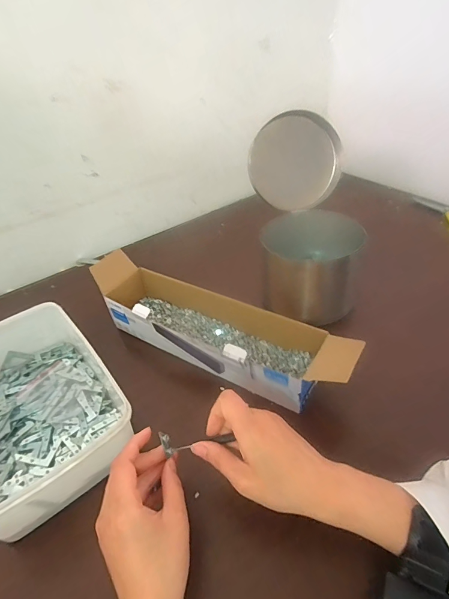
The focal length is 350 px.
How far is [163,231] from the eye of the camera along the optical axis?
32.92 inches

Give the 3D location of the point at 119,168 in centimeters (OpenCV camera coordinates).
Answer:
(-21.6, -27.1, 72.2)

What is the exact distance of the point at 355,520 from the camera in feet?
0.929

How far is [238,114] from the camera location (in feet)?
2.635

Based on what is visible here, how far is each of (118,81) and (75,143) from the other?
0.137m

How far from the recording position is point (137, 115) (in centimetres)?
68.3

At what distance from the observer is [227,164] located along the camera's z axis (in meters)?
0.847

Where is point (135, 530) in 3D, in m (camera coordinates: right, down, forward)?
(-0.069, 0.178, 0.269)

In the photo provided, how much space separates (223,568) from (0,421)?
1.041 ft

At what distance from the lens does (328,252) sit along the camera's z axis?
0.606 meters

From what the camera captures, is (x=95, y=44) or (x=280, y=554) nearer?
(x=280, y=554)

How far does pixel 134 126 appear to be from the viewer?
2.265 ft

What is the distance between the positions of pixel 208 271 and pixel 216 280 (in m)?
0.030

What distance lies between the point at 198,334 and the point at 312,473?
27.8cm

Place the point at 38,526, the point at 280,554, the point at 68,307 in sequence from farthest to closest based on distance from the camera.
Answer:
the point at 68,307, the point at 38,526, the point at 280,554

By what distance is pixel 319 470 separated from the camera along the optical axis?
302 mm

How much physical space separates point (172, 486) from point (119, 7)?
0.710 meters

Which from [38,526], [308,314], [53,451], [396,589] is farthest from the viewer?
[308,314]

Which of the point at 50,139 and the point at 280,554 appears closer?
the point at 280,554

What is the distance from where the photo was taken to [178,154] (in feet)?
2.526

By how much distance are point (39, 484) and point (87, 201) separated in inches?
22.09

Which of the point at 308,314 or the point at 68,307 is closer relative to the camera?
the point at 308,314

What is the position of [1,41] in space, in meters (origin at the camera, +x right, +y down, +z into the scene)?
(-0.340, -0.394, 0.534)
